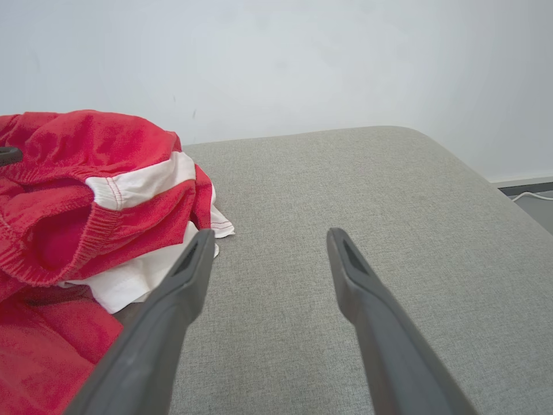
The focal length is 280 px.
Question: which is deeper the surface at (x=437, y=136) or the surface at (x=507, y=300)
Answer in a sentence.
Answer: The surface at (x=437, y=136) is the more distant one.

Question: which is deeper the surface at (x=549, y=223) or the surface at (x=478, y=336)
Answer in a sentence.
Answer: The surface at (x=549, y=223) is the more distant one.

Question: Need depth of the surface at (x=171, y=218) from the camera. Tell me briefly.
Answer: Close to 232 mm.

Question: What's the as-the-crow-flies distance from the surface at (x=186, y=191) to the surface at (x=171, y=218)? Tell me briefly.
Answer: Just about 27 mm.

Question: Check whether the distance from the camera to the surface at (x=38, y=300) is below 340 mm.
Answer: Yep.

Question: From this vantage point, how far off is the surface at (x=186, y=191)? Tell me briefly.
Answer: Roughly 243 mm from the viewpoint.

